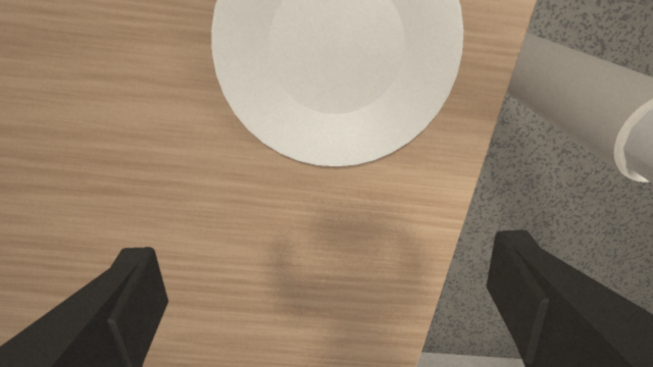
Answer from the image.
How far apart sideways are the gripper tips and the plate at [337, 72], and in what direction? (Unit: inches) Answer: 0.7 inches to the right.
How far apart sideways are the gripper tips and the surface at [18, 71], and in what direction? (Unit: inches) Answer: 10.0 inches to the left.
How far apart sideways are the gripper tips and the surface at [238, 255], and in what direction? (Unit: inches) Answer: 3.4 inches to the left.
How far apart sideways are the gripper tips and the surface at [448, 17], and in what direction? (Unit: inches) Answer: 4.1 inches to the right.
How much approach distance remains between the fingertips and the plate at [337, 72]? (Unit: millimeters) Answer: Looks like 280 millimeters.
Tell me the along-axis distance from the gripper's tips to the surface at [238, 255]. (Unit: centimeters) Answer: Approximately 28.2 centimeters.
